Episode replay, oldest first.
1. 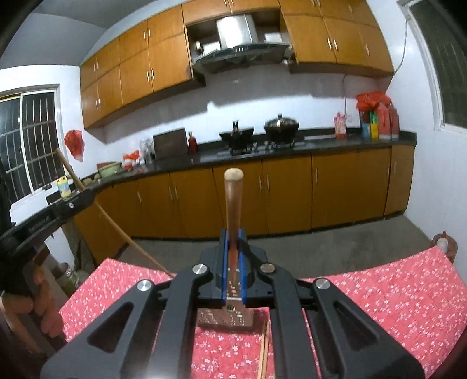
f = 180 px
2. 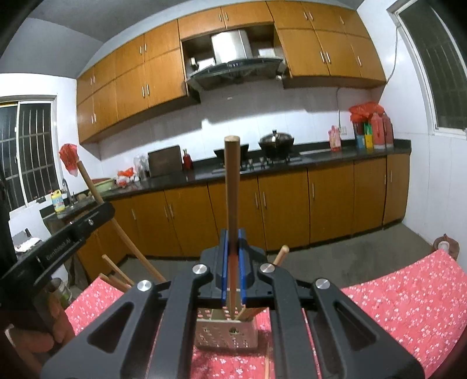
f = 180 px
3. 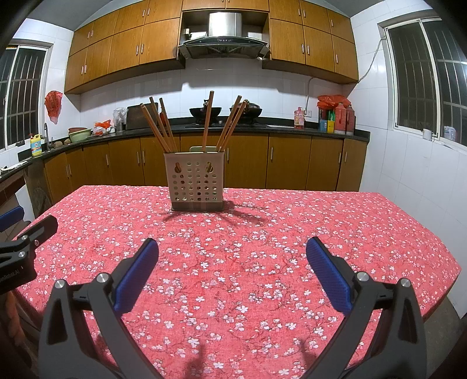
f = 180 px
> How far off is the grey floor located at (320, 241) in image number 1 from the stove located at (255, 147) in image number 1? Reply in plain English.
The distance of the stove located at (255, 147) in image number 1 from the grey floor located at (320, 241) in image number 1 is about 0.97 meters.
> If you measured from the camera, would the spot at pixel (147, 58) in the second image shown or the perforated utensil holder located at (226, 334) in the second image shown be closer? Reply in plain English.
Depth-wise, of the spot at pixel (147, 58) in the second image shown and the perforated utensil holder located at (226, 334) in the second image shown, the nearer is the perforated utensil holder located at (226, 334) in the second image shown.
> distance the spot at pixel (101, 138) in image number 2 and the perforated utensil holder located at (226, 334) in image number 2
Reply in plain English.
As the crow flies, the spot at pixel (101, 138) in image number 2 to the perforated utensil holder located at (226, 334) in image number 2 is 2.58 meters.
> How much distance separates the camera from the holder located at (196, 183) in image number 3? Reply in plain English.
From the lens, the holder located at (196, 183) in image number 3 is about 0.40 meters away.
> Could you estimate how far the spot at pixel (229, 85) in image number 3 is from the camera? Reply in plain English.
Relative to the camera, the spot at pixel (229, 85) in image number 3 sits at a depth of 1.79 meters.
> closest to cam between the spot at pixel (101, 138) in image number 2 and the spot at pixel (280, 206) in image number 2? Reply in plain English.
In the depth comparison of the spot at pixel (101, 138) in image number 2 and the spot at pixel (280, 206) in image number 2, the closer one is the spot at pixel (280, 206) in image number 2.
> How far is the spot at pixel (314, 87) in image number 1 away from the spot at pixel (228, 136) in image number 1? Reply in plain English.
The straight-line distance between the spot at pixel (314, 87) in image number 1 and the spot at pixel (228, 136) in image number 1 is 1.08 meters.
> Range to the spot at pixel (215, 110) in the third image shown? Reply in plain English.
The depth of the spot at pixel (215, 110) in the third image shown is 1.57 meters.
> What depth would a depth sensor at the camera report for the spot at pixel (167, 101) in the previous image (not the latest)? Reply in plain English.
Relative to the camera, the spot at pixel (167, 101) in the previous image (not the latest) sits at a depth of 1.42 meters.
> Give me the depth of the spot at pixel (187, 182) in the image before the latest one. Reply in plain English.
The estimated depth of the spot at pixel (187, 182) in the image before the latest one from the camera is 1.37 meters.
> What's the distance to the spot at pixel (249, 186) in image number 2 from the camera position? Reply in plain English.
The camera's distance to the spot at pixel (249, 186) in image number 2 comes out to 1.32 meters.
